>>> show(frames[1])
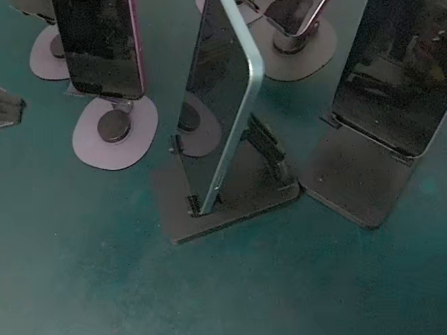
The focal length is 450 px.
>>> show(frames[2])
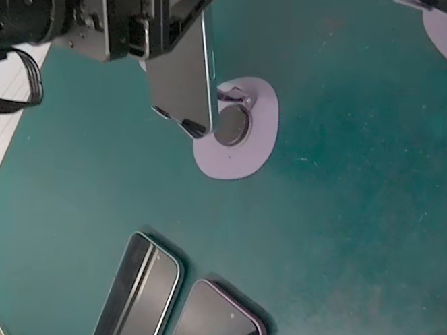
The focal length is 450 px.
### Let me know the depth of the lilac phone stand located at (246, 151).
About 37.0 cm.

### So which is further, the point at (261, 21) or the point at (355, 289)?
The point at (261, 21).

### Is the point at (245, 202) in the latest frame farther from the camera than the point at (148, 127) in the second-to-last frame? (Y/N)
N.

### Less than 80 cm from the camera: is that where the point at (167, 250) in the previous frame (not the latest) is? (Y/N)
Y.

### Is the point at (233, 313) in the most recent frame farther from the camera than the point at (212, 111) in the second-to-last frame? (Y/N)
Y.

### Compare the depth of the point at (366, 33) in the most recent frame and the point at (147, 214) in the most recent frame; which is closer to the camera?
The point at (366, 33) in the most recent frame.

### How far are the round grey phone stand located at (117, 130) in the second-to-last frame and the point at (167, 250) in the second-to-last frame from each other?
About 12.1 cm.

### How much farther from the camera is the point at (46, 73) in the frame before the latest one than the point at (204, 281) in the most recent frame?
11.1 cm.

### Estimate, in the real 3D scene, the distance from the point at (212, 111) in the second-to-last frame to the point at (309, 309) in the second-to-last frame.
About 15.8 cm.

